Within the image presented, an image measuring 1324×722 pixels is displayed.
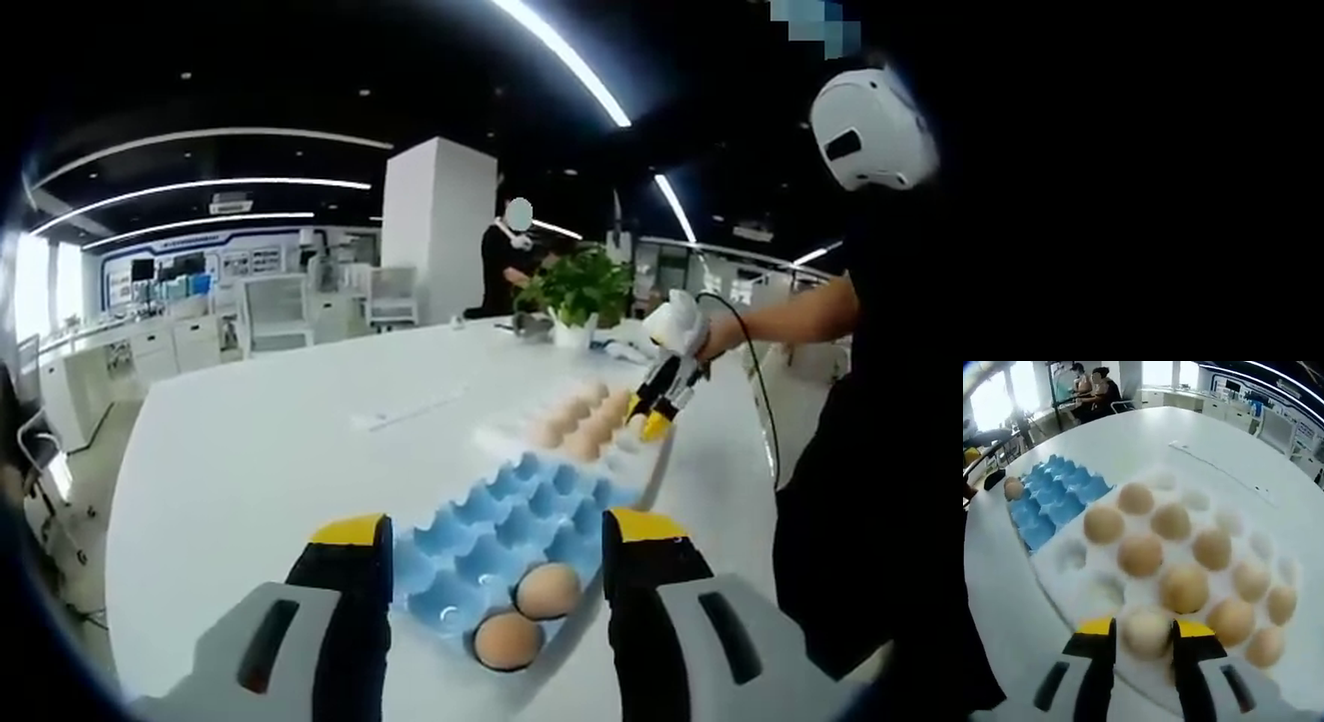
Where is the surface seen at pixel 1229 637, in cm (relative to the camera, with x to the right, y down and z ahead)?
(7.0, 7.8, 9.8)

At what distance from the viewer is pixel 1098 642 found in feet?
0.23

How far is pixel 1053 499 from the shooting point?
0.21 meters

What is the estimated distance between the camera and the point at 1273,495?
262mm

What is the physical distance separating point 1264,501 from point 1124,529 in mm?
288

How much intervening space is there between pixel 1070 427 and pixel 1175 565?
230.1 cm

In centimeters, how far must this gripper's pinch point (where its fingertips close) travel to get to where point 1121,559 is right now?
5.8

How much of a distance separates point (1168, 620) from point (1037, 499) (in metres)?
0.23

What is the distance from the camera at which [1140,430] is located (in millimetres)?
414

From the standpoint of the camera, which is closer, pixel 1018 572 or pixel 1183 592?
pixel 1183 592

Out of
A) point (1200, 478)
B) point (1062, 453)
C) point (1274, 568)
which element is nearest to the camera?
point (1274, 568)

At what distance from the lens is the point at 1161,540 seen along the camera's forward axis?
15.7 centimetres

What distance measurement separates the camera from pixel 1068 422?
4.725ft

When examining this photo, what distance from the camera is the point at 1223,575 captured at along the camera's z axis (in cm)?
13.6

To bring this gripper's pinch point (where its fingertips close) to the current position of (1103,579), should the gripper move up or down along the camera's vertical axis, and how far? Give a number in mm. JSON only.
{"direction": "up", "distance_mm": 25}

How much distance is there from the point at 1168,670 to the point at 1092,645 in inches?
2.93

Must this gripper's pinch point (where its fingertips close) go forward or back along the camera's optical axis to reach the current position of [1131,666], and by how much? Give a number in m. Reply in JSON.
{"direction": "back", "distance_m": 0.028}

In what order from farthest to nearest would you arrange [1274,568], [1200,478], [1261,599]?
[1200,478], [1274,568], [1261,599]

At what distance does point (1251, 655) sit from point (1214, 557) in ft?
0.35

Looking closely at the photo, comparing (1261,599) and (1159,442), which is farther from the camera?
(1159,442)

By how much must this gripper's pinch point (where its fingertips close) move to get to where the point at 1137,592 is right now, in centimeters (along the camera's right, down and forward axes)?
(-1.7, -1.5, 0.6)

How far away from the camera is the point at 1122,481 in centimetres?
26.0

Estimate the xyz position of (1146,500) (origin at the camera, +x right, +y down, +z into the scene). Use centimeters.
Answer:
(0.3, -4.7, 17.5)

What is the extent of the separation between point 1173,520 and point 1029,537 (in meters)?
0.18

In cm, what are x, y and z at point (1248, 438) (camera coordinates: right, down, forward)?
(47.7, -48.1, 48.8)

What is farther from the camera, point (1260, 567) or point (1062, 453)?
point (1062, 453)

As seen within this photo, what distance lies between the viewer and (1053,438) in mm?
453
